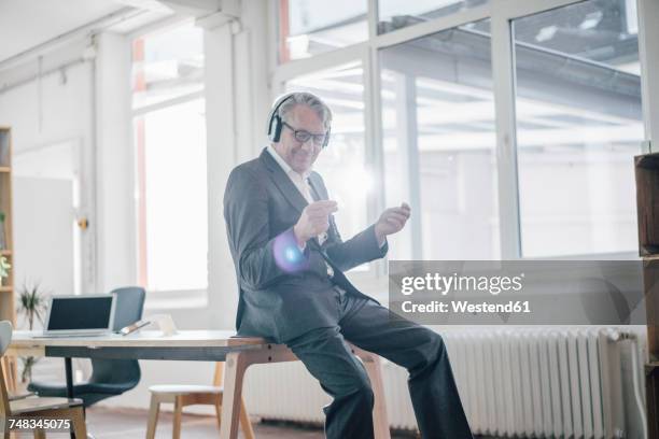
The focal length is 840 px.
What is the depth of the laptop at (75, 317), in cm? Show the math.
Edges: (47, 316), (113, 313)
Real span ~ 30.0 cm
Span in the image = sqrt((113 - 47)**2 + (316 - 313)**2) = 66 px
Distance = focal length * real span / span in the image = 840 * 30.0 / 66 = 381.8 cm
